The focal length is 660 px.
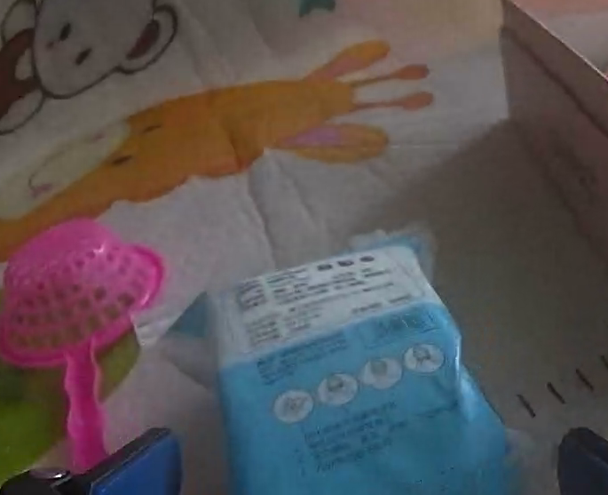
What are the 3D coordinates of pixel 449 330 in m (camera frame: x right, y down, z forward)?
(0.036, 0.021, 0.163)

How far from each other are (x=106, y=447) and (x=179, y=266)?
0.099 meters

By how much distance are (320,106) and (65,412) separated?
246 millimetres

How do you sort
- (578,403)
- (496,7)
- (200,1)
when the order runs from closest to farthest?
(578,403) → (496,7) → (200,1)

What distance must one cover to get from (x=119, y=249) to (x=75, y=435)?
8.9cm

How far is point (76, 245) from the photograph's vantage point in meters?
0.261

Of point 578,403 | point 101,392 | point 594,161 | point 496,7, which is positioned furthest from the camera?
point 496,7

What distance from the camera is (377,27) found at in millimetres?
479

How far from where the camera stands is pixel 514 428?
181 mm

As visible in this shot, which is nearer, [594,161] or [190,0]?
[594,161]

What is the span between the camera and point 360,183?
12.34 inches

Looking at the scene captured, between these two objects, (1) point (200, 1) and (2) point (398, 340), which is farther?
(1) point (200, 1)

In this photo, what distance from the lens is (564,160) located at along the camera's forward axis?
0.819 ft

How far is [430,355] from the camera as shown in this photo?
0.153m

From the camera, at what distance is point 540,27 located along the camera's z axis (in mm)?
249

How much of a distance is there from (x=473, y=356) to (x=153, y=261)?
0.486 feet

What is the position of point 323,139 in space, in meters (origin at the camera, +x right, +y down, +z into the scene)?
(0.010, -0.057, 0.349)

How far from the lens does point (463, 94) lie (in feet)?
1.219

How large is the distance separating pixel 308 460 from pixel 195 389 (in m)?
0.096

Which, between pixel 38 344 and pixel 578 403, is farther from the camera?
pixel 38 344

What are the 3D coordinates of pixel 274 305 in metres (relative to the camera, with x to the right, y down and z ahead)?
(-0.008, 0.015, 0.178)

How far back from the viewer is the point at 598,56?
30.5 cm

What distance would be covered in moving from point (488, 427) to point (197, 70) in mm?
454
